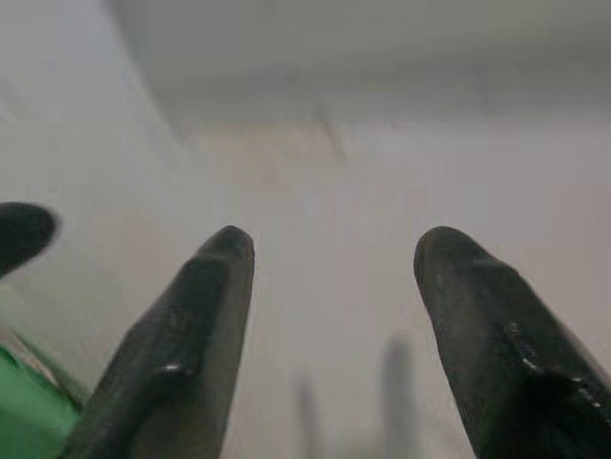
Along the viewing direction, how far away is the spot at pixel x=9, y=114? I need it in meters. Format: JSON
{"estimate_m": 0.235}
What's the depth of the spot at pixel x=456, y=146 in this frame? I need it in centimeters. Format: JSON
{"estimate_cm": 10.4}
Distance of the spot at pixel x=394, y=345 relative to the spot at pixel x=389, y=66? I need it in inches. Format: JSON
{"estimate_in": 4.7}
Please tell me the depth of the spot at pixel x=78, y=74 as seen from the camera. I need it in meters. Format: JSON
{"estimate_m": 0.172}
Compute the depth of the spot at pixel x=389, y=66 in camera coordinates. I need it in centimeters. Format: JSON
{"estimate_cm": 10.0}
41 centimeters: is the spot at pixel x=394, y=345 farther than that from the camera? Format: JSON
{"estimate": false}
